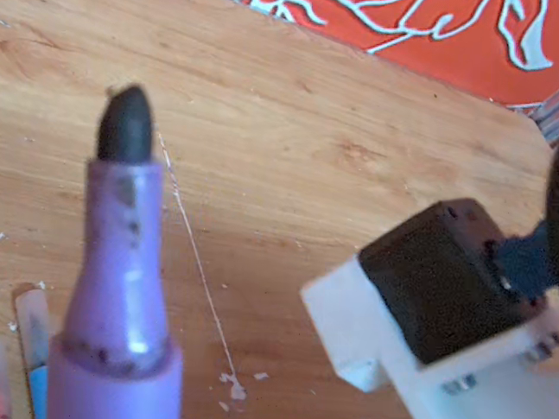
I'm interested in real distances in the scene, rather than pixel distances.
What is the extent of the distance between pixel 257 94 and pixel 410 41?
0.297m

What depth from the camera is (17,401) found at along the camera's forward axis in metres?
0.243

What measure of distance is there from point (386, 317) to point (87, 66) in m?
0.304

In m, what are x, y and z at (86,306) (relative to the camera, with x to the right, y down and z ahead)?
(-0.021, 0.010, 0.060)

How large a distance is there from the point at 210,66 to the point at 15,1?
0.168 m

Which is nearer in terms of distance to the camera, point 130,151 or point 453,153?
point 130,151

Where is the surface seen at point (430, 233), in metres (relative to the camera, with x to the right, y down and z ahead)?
(0.033, 0.005, 0.161)

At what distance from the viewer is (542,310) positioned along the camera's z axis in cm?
16.4

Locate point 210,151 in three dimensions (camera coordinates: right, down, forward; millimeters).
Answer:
(-52, -39, 428)

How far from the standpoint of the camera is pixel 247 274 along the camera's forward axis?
385 millimetres

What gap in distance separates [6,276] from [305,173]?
0.888 ft

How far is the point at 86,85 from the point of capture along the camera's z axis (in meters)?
0.381

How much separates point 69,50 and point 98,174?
368mm

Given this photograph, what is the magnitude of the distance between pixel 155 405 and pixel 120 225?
0.063 ft

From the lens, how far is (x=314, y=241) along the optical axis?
44.7cm

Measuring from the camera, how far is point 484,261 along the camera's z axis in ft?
0.532

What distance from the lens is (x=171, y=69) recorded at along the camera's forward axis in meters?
0.452

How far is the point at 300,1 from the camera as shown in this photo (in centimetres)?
64.8

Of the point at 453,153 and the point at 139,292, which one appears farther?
the point at 453,153

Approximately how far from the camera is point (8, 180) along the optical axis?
0.299m
